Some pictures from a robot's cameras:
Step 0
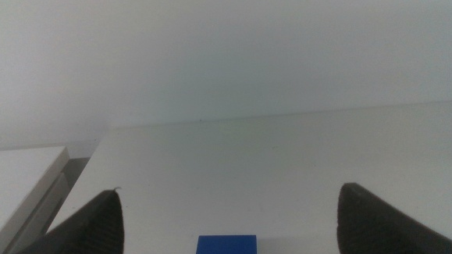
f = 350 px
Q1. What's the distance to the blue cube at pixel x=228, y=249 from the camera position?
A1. The blue cube at pixel x=228, y=249 sits about 29.4 cm away.

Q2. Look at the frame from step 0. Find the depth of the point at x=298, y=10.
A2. Roughly 56.3 cm from the viewpoint.

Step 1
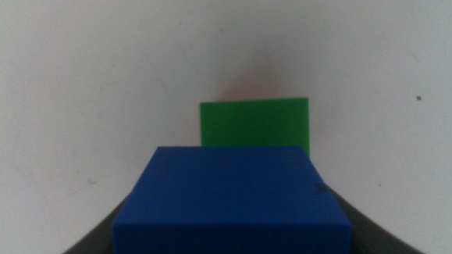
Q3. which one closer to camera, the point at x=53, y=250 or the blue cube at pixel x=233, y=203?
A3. The blue cube at pixel x=233, y=203 is nearer.

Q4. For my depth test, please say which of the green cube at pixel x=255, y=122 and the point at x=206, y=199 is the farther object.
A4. That would be the green cube at pixel x=255, y=122.

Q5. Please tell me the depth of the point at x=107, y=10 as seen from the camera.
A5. The depth is 25.2 cm.

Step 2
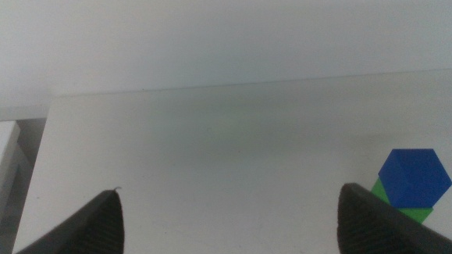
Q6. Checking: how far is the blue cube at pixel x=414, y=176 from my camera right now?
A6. The camera is 39.7 cm from the blue cube at pixel x=414, y=176.

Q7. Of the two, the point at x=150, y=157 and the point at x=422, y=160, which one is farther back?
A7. The point at x=150, y=157 is further.

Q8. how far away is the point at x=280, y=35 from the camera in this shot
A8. 64.5 cm, roughly.

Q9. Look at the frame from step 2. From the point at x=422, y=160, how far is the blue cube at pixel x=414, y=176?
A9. About 2.7 cm.

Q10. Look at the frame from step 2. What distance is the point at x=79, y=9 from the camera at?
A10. I'd say 55.4 cm.

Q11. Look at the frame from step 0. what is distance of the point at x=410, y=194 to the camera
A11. That's 42.4 cm.

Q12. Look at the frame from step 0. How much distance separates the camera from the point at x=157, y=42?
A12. Roughly 57.9 cm.

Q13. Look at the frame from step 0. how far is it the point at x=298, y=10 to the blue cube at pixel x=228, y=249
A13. Close to 40.9 cm.

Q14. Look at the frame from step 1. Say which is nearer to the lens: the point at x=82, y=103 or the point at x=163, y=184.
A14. The point at x=163, y=184.

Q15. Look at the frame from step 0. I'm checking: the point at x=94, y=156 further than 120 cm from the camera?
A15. nope

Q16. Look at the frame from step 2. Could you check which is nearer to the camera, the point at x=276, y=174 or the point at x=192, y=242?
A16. The point at x=192, y=242, it seems.

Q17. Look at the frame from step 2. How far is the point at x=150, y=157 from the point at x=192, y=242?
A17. Approximately 16.8 cm.

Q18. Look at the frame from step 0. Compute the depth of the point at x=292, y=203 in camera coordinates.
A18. 42.5 cm or so.

